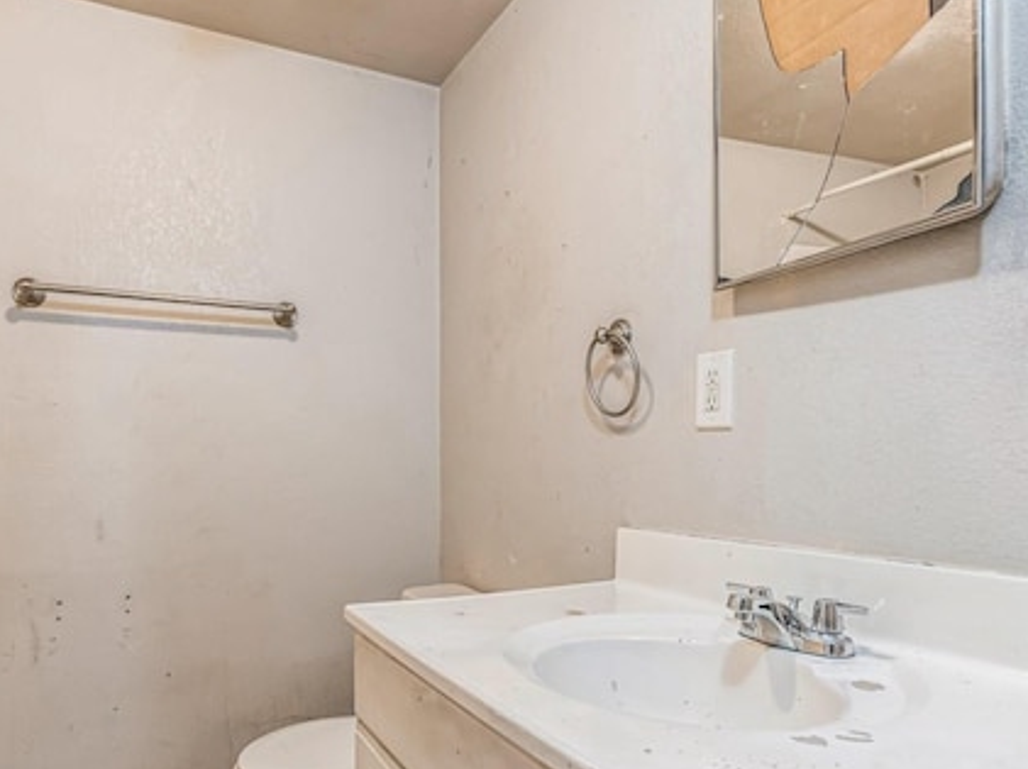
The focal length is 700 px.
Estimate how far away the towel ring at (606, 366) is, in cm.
134.5
